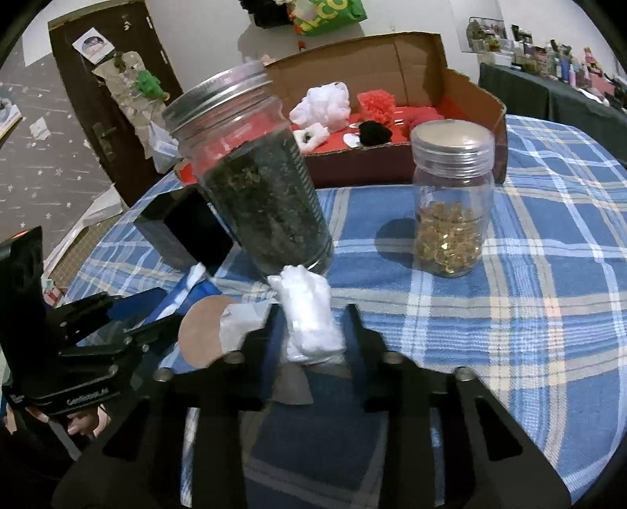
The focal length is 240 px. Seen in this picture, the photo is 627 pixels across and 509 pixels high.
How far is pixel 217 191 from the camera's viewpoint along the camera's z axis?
0.108m

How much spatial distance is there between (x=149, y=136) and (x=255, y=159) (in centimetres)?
145.7

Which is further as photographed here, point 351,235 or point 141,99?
point 141,99

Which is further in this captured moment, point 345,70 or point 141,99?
point 141,99

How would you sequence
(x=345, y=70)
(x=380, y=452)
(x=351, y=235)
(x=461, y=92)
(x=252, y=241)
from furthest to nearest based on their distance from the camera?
(x=345, y=70), (x=461, y=92), (x=351, y=235), (x=252, y=241), (x=380, y=452)

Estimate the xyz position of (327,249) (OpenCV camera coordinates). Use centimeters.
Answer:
(1.0, 0.0, 15.4)

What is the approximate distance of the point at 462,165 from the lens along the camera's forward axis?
79mm

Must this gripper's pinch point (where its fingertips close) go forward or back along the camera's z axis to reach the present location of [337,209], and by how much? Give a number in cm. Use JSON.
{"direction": "forward", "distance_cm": 6.3}

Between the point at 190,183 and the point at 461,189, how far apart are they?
0.979 feet

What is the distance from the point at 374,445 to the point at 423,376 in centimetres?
4.4

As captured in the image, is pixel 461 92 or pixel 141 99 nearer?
pixel 461 92

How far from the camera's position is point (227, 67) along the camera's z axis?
1.110m

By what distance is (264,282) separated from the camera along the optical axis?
16.4cm

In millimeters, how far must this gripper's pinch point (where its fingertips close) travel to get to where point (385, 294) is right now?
42

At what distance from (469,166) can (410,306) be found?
7.6 cm

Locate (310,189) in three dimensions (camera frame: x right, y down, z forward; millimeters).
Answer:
(-1, -33, 130)

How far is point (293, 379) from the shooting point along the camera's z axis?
0.102 metres

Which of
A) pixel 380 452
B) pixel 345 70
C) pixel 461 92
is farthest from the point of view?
pixel 345 70

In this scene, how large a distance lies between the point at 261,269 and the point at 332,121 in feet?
0.849

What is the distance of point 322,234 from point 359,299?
45mm

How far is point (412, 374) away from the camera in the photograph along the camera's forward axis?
0.066 metres

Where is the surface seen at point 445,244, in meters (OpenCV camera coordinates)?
(0.069, -0.003, 0.112)

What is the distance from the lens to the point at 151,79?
932 mm

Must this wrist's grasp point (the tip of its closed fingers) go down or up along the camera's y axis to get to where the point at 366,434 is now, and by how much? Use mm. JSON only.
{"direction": "down", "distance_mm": 43}

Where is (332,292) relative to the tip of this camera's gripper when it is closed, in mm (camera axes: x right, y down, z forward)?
(11, -11, 12)

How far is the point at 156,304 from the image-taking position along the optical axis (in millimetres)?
177

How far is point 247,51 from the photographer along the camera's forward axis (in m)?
1.015
